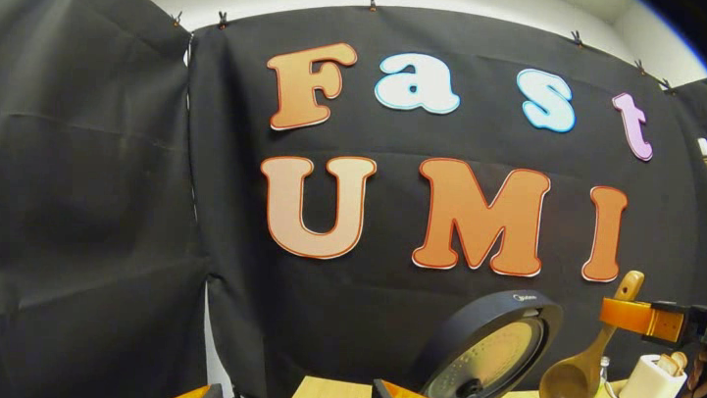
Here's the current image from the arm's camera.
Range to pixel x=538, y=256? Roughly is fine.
Depth: 29 inches.
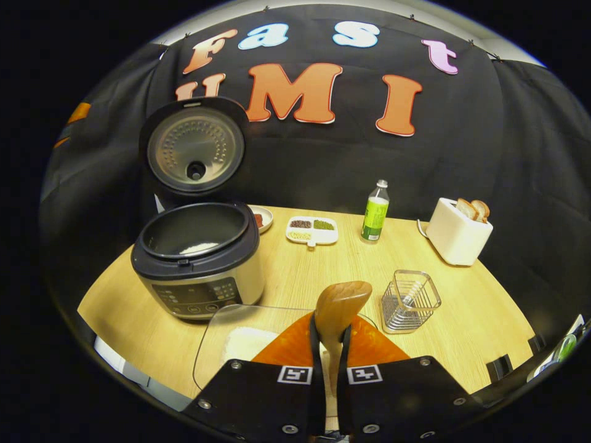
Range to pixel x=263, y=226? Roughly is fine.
Depth: 25 inches.
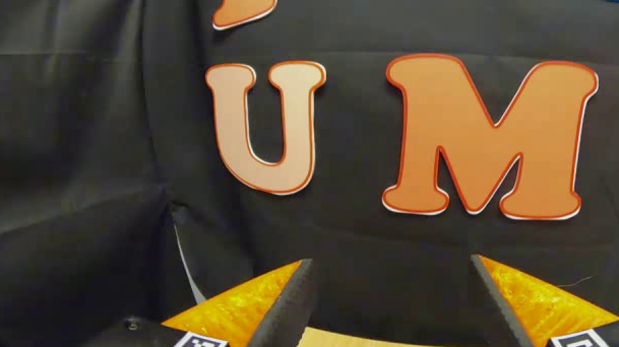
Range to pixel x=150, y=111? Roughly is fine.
Depth: 32 inches.
